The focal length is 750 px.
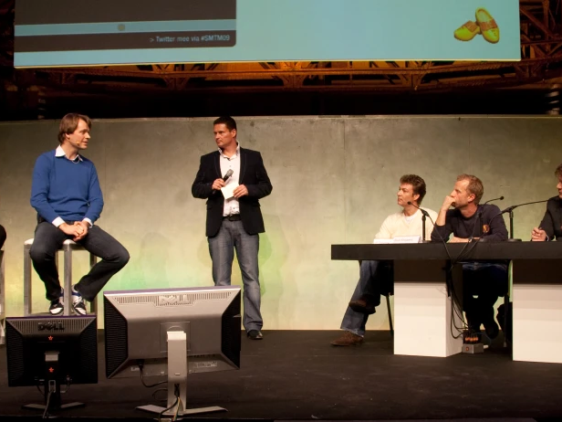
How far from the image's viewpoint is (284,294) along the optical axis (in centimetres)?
599

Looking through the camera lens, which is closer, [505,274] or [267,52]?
[505,274]

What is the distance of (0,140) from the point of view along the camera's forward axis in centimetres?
620

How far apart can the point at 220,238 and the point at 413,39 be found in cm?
199

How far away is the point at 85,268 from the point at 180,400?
3.53 meters

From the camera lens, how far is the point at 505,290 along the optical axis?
4572 millimetres

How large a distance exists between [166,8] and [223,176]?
1.31 m

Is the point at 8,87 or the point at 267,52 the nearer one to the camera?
the point at 267,52

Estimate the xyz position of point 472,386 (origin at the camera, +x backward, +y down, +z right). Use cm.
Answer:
(-328, 78, 85)

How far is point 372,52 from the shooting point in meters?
5.32

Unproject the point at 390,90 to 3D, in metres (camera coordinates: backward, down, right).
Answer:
(-7.31, -1.18, 1.08)

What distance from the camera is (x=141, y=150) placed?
614 centimetres

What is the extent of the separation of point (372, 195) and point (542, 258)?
2.20 metres

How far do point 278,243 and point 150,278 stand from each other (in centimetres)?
107

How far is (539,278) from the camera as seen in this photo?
13.2ft

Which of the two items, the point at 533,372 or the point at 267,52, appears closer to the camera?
the point at 533,372

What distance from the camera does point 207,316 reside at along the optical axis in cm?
274

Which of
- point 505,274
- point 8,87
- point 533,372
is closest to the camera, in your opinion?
point 533,372

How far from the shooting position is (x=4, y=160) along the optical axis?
6200 millimetres

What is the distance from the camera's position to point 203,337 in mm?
2743

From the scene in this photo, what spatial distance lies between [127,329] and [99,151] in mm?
3698

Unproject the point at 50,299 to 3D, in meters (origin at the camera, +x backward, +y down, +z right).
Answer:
(-4.73, 0.55, -1.44)

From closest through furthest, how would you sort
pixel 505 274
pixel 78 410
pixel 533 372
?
pixel 78 410 < pixel 533 372 < pixel 505 274
